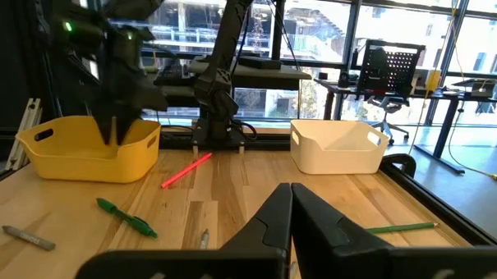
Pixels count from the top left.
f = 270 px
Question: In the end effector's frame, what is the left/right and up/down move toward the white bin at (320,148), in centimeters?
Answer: Right by 9.3 cm and down by 13.1 cm.

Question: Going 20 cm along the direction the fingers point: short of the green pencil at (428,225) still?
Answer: Yes.

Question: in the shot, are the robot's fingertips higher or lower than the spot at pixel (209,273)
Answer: Higher.

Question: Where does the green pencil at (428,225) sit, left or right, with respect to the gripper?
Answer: Right.

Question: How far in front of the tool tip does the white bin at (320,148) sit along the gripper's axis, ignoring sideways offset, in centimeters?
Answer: ~39.7 cm.

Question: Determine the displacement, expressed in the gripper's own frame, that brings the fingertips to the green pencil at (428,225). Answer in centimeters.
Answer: Right by 23.8 cm, down by 20.1 cm and forward by 24.7 cm.

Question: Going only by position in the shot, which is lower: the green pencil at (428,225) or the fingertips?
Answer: The green pencil at (428,225).

